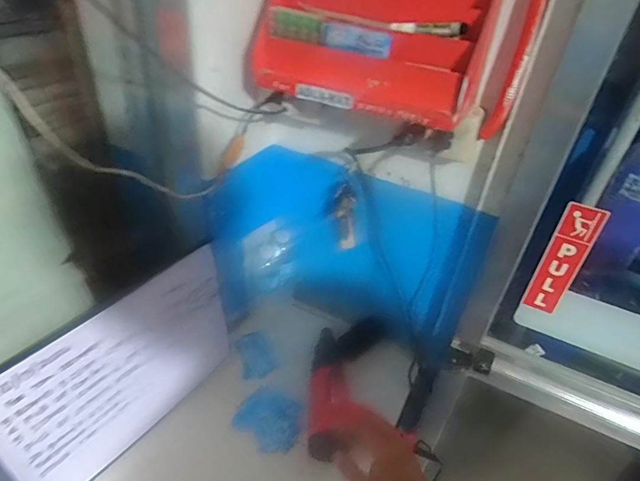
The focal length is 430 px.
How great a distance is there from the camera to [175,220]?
0.718 meters

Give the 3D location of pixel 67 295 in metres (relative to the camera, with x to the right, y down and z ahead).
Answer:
(-0.339, 0.074, 0.571)

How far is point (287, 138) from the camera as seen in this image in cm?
83.0

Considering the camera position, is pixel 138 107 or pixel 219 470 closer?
pixel 138 107

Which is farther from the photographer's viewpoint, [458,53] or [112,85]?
[112,85]

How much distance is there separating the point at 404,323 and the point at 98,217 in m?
0.613

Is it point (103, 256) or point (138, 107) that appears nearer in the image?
point (138, 107)

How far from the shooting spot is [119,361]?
0.649 metres

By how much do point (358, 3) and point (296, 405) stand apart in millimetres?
687

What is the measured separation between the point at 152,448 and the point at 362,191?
59.3 centimetres

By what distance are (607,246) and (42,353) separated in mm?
1608

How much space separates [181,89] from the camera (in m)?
0.627

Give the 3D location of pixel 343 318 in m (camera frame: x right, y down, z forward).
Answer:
(0.051, 0.169, 0.928)

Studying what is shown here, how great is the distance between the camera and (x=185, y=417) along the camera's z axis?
79.5cm

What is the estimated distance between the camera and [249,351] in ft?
2.973

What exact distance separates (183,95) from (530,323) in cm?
66.8

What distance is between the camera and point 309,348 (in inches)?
35.87

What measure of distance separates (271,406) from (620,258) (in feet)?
4.308

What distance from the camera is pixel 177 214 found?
71.6 cm

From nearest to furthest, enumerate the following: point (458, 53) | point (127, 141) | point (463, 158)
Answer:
point (458, 53) < point (463, 158) < point (127, 141)

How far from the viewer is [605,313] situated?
2.114 ft

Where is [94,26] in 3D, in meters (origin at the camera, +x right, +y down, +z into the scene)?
(-0.332, -0.315, 0.626)

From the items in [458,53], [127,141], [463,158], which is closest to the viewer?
[458,53]
